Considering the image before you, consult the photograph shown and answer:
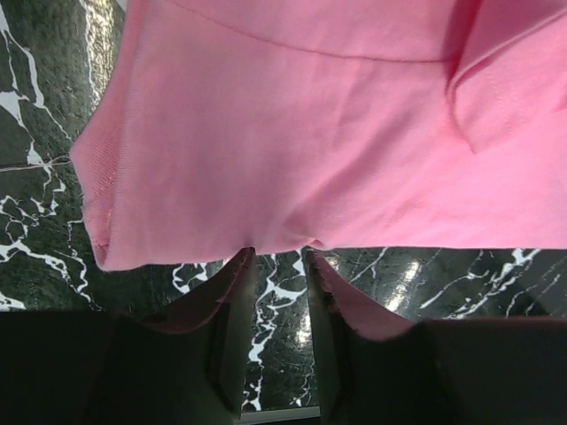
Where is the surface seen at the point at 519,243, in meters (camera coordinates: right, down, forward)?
(0.141, 0.017, 0.205)

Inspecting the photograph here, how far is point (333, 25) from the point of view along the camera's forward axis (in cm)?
12.0

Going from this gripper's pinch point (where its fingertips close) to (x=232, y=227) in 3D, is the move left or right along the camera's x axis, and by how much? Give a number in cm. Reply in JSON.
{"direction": "left", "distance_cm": 2.1}

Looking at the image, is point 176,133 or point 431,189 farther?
point 431,189

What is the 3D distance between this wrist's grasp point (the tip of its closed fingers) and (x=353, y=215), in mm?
39

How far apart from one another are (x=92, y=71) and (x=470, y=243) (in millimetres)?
198

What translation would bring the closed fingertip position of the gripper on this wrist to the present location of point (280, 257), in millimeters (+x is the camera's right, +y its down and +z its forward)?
(0, 2, 32)

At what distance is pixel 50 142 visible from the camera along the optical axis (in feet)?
0.411

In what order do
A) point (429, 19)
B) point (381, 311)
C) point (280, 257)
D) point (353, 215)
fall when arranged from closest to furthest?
point (381, 311)
point (429, 19)
point (353, 215)
point (280, 257)

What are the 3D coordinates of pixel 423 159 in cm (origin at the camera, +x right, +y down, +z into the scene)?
(6.2, -2.5, 15.5)

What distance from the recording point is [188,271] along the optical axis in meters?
0.173

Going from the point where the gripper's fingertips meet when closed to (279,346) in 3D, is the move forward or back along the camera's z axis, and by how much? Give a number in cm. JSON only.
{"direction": "forward", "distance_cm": 7.6}

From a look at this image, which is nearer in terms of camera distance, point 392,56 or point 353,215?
point 392,56

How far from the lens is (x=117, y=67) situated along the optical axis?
0.114 meters

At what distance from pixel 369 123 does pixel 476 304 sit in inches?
7.08

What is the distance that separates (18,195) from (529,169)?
23.3 cm

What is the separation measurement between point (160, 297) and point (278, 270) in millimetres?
63

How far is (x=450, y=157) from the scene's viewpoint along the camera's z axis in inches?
6.27

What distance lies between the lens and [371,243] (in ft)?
0.566

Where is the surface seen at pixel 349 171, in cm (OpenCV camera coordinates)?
(2.7, -1.9, 14.5)

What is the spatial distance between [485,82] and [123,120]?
13.7 cm

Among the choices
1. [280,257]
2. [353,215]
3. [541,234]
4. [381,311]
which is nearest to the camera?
[381,311]

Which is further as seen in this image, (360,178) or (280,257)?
(280,257)

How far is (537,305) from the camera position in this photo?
0.872ft

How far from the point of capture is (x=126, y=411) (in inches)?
1.38

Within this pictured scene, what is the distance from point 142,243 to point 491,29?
149mm

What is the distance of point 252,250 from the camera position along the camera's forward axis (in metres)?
0.144
